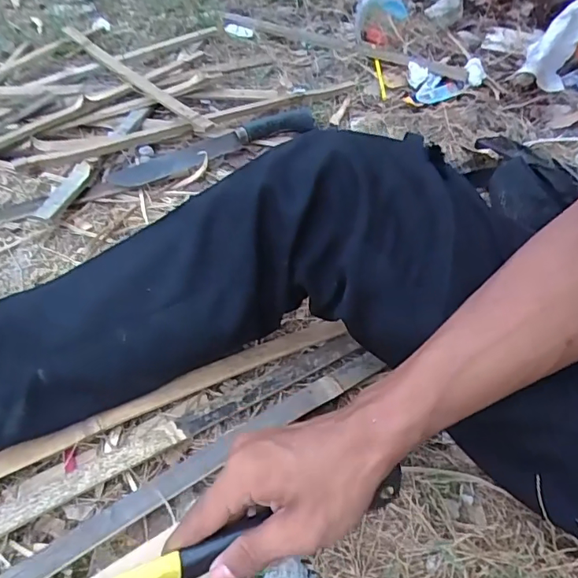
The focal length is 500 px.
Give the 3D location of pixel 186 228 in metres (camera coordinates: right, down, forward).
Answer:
(-0.081, -0.048, 0.399)

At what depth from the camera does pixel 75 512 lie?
0.383 metres

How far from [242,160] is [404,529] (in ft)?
1.665

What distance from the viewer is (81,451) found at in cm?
41.3

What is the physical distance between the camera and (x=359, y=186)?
35.2 cm

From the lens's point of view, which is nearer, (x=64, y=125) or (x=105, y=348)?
(x=105, y=348)

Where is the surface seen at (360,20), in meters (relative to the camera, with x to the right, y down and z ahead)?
(0.129, -0.486, 0.911)

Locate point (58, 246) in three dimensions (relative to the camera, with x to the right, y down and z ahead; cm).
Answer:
(-26.6, -4.9, 58.1)

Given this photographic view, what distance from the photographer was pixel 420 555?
36.7 cm

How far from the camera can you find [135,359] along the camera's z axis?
387 mm

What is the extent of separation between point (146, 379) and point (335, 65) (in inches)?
26.46

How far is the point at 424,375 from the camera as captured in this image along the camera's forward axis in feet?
0.953

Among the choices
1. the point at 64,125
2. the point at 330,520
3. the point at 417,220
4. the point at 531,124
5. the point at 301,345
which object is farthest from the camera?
the point at 531,124

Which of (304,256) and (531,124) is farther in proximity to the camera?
(531,124)

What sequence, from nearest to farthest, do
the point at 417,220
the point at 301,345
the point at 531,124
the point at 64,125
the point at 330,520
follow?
the point at 330,520, the point at 417,220, the point at 301,345, the point at 64,125, the point at 531,124

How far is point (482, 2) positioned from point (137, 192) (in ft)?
2.739

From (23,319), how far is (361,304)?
262 mm

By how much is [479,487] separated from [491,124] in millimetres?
574

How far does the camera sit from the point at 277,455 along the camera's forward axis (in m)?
0.277

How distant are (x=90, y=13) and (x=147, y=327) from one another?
2.954 ft

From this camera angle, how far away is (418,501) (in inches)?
15.40

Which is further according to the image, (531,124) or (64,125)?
(531,124)

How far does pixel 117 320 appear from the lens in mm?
374
